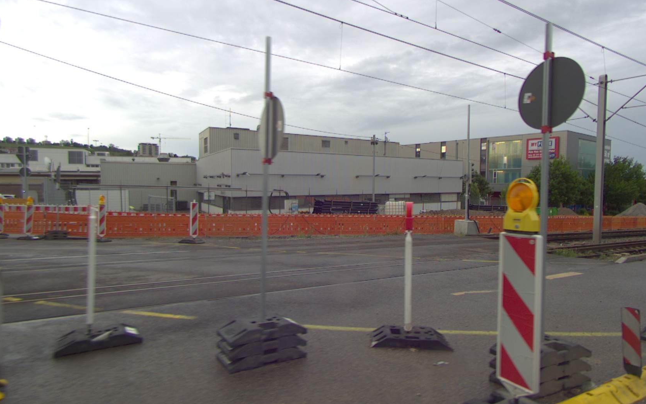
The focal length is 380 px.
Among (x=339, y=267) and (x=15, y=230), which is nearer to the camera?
(x=339, y=267)

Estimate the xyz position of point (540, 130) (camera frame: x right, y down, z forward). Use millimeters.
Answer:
(1722, -541, 3081)

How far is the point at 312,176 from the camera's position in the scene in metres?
41.6

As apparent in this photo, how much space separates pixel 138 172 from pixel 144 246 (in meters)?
45.1

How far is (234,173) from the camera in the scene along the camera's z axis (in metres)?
36.5

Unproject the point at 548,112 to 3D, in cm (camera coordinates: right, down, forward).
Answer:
(193, -74, 334)

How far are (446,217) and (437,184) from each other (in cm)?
3289

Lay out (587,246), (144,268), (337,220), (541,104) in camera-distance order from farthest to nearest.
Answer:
(337,220)
(587,246)
(144,268)
(541,104)

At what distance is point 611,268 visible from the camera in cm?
920

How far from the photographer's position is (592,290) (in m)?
6.75

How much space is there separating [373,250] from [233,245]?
160 inches

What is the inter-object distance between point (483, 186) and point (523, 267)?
79578 millimetres

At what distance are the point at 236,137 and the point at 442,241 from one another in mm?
41429

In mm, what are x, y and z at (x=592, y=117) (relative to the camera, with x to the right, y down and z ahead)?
(12473, -3762, 18120)

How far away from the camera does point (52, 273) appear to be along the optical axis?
6.91m

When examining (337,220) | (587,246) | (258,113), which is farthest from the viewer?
(337,220)

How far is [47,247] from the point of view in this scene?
9787mm

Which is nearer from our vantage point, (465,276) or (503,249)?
(503,249)

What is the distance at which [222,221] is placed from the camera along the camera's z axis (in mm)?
17785

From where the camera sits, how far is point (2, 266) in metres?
7.29

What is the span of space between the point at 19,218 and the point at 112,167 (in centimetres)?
3675

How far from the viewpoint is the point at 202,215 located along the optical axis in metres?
17.4

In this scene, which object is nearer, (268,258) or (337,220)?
(268,258)
